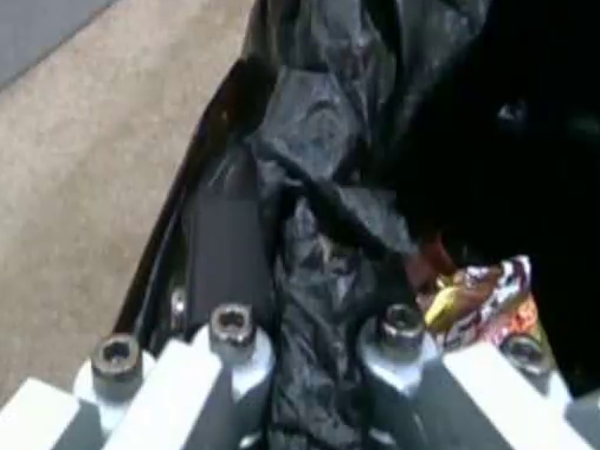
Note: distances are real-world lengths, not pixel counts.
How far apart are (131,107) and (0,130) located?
13.9cm

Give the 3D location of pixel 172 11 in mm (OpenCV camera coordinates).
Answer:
(-161, -201, 700)

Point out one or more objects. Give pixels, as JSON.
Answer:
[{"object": "crinkled bag", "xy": [369, 117]}]

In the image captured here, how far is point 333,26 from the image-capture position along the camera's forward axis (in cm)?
12.7

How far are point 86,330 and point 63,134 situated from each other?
6.93 inches

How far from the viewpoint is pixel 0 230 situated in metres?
0.51

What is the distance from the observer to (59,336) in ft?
1.59

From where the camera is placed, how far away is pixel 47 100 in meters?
0.59

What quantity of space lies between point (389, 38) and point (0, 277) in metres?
0.47

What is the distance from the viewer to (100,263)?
525mm

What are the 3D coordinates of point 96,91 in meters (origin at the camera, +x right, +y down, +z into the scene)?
(-0.227, -0.111, 0.612)

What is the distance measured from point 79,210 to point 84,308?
8.2cm

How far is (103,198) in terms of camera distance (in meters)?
0.56

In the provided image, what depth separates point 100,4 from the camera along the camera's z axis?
0.65 m

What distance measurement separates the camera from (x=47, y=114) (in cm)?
58.2
